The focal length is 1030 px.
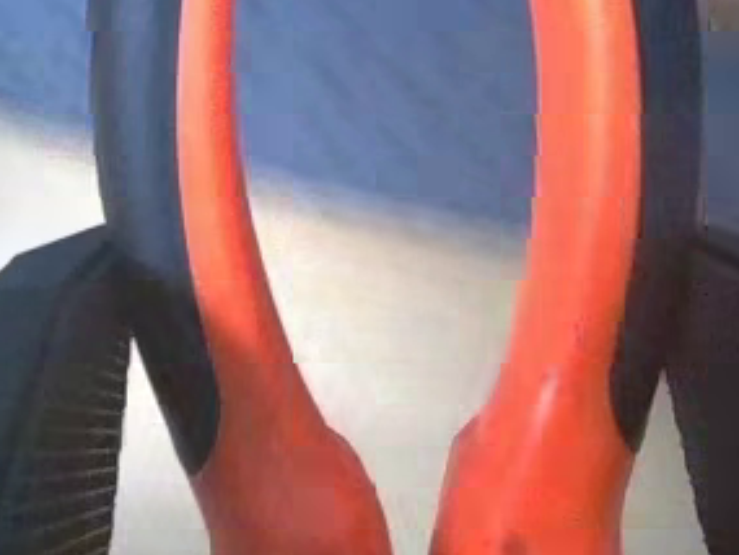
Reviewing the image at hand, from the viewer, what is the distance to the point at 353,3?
24.4cm

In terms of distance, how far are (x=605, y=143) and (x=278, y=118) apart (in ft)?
0.679

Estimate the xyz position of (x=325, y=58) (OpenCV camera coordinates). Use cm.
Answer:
(-1.1, -5.7, 26.2)

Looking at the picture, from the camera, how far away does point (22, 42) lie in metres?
0.271

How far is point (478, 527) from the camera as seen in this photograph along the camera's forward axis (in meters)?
0.091

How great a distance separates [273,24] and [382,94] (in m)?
0.035

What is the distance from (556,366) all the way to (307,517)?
0.081 ft

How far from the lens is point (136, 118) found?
0.085 meters

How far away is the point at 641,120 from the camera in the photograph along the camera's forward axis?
0.085 meters

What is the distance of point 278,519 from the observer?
0.090 meters

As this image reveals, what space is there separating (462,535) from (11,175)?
0.228 m

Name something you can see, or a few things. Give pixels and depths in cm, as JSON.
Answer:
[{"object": "pliers", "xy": [579, 105], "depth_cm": 8.5}]

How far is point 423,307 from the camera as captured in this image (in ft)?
0.927

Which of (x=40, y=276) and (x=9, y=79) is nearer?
(x=40, y=276)

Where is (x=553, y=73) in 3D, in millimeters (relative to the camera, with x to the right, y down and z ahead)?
(16, -18, 88)

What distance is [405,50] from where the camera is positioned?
0.836 ft
